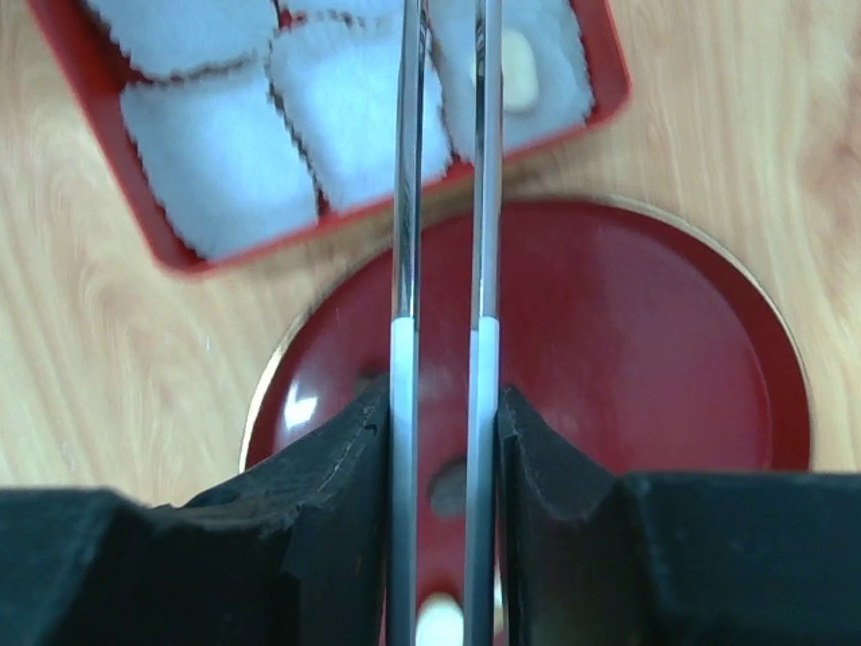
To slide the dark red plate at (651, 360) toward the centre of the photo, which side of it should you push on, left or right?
Right

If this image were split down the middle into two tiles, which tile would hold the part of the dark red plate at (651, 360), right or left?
Right

